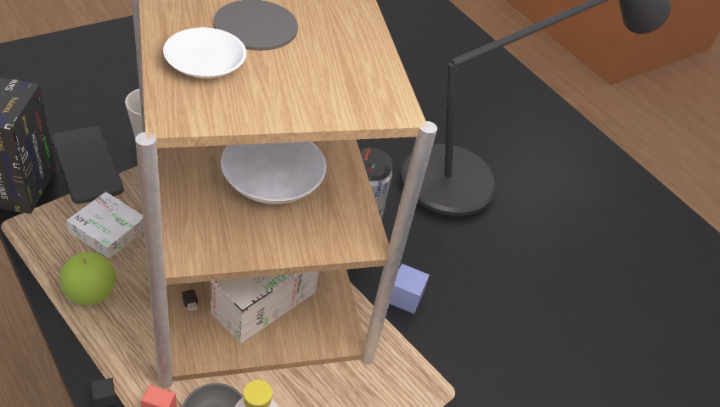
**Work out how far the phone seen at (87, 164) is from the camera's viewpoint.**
Around 1197 mm.

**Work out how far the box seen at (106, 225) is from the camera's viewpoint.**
Around 1097 mm.

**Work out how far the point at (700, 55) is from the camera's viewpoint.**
Around 2973 mm.

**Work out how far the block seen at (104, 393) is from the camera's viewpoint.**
Around 922 mm.

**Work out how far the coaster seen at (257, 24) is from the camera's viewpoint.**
Around 814 mm.

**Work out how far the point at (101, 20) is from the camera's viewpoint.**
Around 2603 mm.

